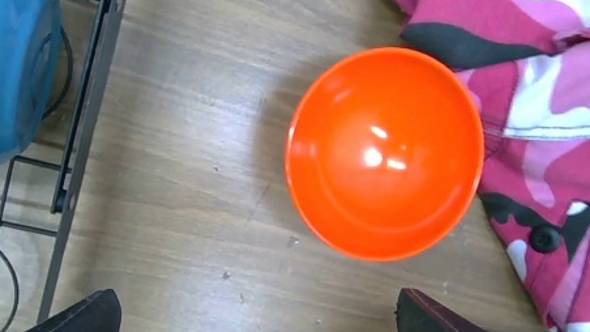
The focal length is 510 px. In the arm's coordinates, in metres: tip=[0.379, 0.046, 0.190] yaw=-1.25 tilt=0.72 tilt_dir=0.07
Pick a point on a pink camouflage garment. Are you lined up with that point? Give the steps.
Pink camouflage garment: pixel (558, 18)
Where the gripper would land, going straight down: (207, 218)
Offset right in the image ≈ 0.192 m
Offset up in the image ≈ 0.110 m
Image right, in the arm's axes = (cos(yaw), sin(yaw)) = (cos(-1.25), sin(-1.25)) = (0.315, -0.949)
Image up, in the arm's axes = (-sin(yaw), cos(yaw)) = (0.949, 0.315)
Move = offset right × image right + offset up × image up = 0.192 × (0.315, -0.949) + 0.110 × (0.949, 0.315) = (0.165, -0.148) m
New position = tip + move = (0.379, 0.046) + (0.165, -0.148) = (0.544, -0.102) m
Distance to move = √(0.165² + (-0.148)²) = 0.222 m
Lined up (within 0.02 m)? 0.222 ≥ 0.02, so no
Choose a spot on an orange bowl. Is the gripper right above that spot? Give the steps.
Orange bowl: pixel (384, 153)
Where the gripper would land, going straight down: (207, 218)
Offset right in the image ≈ 0.102 m
Offset up in the image ≈ 0.037 m
Image right, in the arm's axes = (cos(yaw), sin(yaw)) = (cos(-1.25), sin(-1.25)) = (0.315, -0.949)
Image up, in the arm's axes = (-sin(yaw), cos(yaw)) = (0.949, 0.315)
Move = offset right × image right + offset up × image up = 0.102 × (0.315, -0.949) + 0.037 × (0.949, 0.315) = (0.067, -0.085) m
New position = tip + move = (0.379, 0.046) + (0.067, -0.085) = (0.446, -0.039) m
Distance to move = √(0.067² + (-0.085)²) = 0.108 m
Lined up (within 0.02 m)? 0.108 ≥ 0.02, so no
